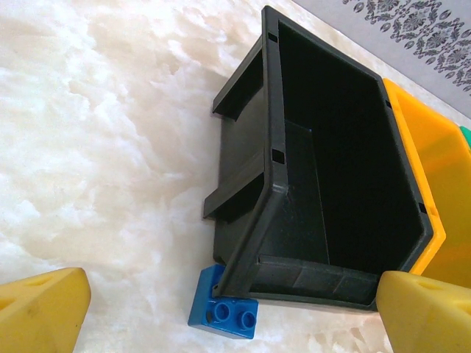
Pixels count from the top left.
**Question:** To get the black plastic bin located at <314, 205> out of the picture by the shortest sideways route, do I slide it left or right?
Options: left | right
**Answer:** right

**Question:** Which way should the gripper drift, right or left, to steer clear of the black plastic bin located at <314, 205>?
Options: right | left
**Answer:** left

